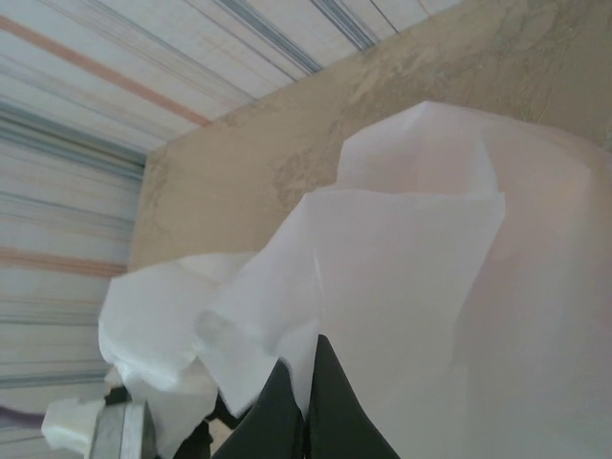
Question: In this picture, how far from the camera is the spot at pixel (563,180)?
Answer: I'd say 26.5 cm.

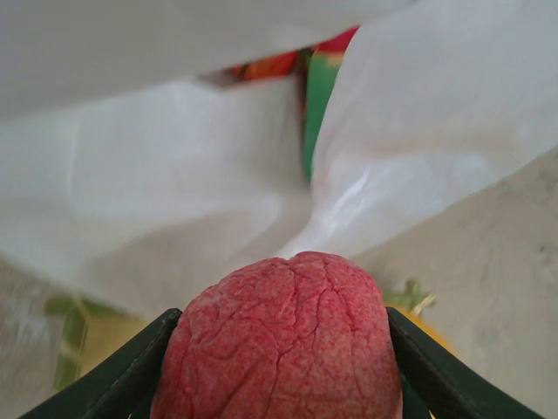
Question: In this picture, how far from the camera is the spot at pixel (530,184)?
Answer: I'd say 35.6 cm.

